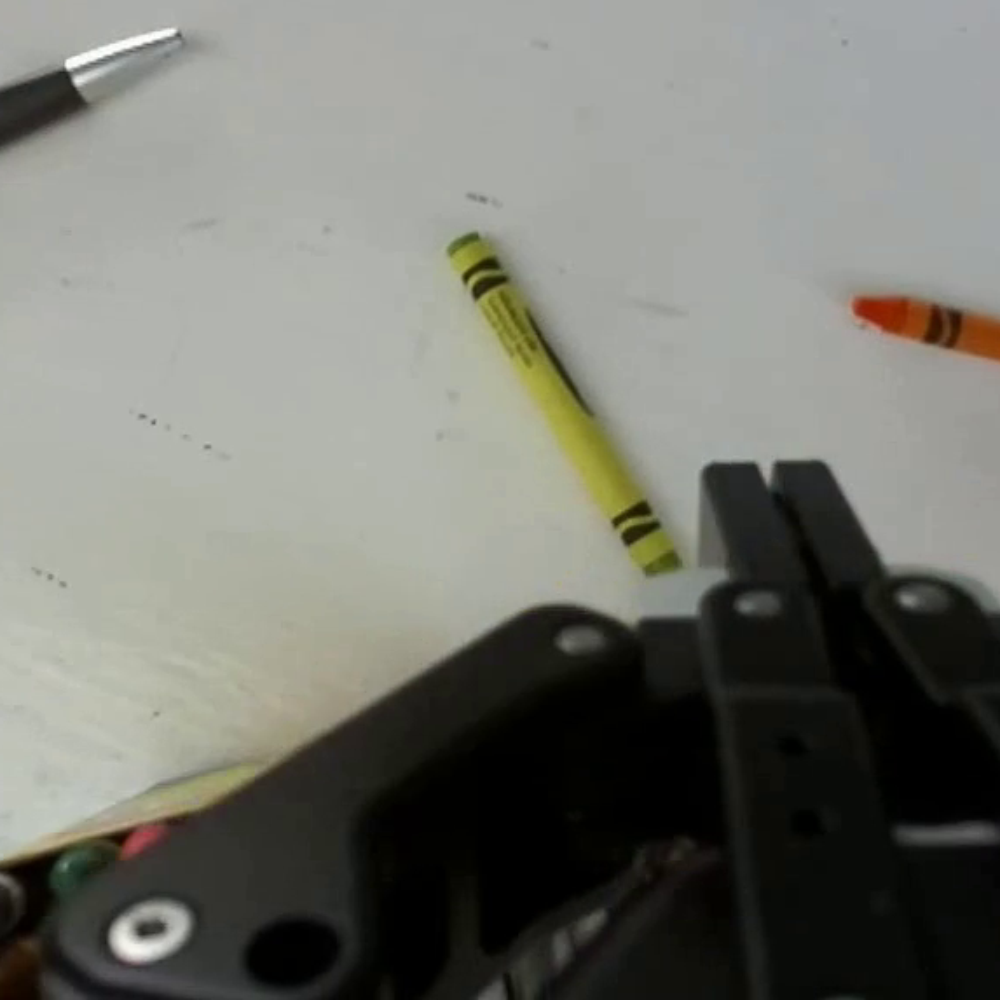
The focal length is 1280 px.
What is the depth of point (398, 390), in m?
0.271
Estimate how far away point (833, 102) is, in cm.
28.0
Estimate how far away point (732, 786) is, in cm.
9.2
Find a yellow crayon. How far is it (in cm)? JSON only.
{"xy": [623, 505], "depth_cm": 26.1}
